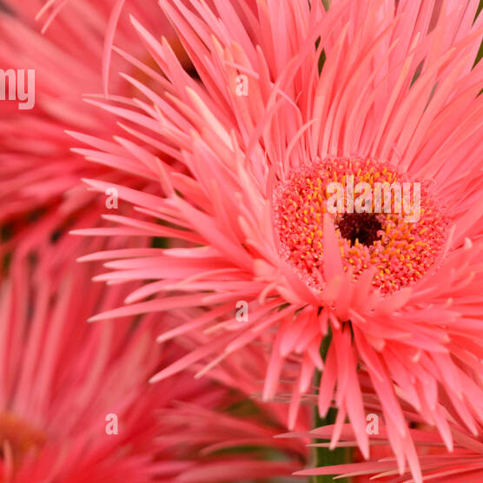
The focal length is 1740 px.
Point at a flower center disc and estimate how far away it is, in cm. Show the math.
Pixel: (360, 221)
Opposite edges: (275, 201), (444, 242)
Span in pixels = sqrt((444 - 275)^2 + (242 - 201)^2) = 174 px
Physical span ≈ 3.3 cm
Depth = focal length * physical span / span in pixels = 1740 * 3.3 / 174 = 33.0 cm
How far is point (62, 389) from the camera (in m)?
0.419
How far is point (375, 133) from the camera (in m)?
0.337
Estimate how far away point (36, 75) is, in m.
0.401
